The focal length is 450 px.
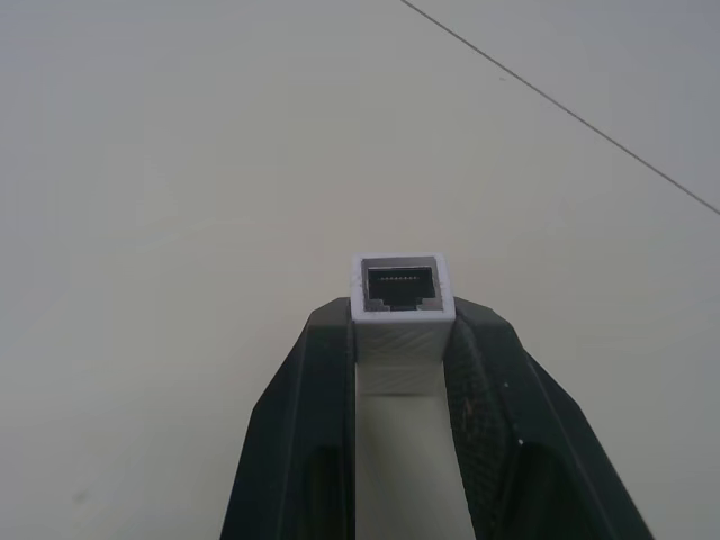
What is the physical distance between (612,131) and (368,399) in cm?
14.3

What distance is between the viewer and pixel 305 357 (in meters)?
0.07

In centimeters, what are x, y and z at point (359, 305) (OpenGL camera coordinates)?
(0.0, -0.6, -8.3)

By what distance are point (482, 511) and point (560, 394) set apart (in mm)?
23

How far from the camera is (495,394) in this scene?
63 mm

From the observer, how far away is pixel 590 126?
17.1 cm

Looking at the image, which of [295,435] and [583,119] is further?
[583,119]

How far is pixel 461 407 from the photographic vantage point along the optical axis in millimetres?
78

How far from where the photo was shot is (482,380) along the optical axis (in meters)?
0.07

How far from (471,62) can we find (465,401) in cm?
16.1

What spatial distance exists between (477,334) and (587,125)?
13.8 cm

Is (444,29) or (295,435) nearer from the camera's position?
(295,435)

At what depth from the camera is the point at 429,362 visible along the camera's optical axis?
0.09 metres

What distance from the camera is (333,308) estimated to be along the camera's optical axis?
0.08 metres

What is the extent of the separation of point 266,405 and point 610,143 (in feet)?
0.53

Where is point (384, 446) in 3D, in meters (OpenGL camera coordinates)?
(0.005, -0.037, -0.095)

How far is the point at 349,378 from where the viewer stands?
0.214 feet

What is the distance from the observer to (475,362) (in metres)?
0.07

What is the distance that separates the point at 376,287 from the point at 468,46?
153mm

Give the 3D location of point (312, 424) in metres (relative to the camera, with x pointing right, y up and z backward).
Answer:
(-0.006, -0.021, -0.060)
